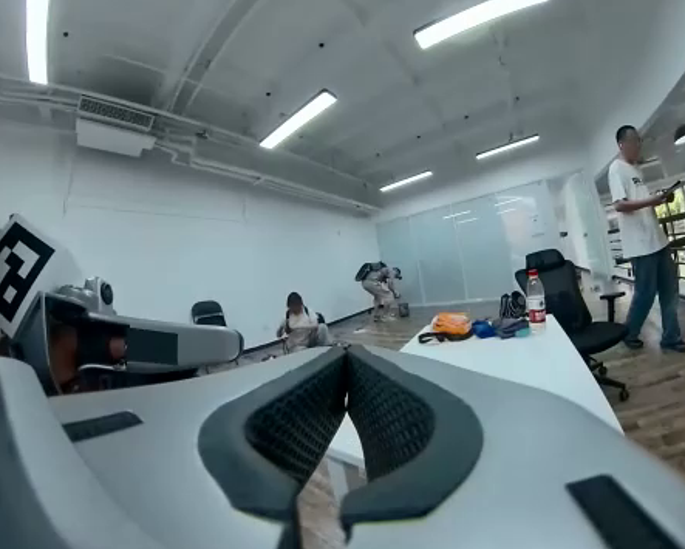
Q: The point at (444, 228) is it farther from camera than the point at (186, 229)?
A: Yes
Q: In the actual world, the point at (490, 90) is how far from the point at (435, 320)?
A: 442cm
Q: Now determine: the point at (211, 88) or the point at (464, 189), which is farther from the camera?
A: The point at (464, 189)
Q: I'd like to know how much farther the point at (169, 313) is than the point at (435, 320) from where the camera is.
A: 185cm
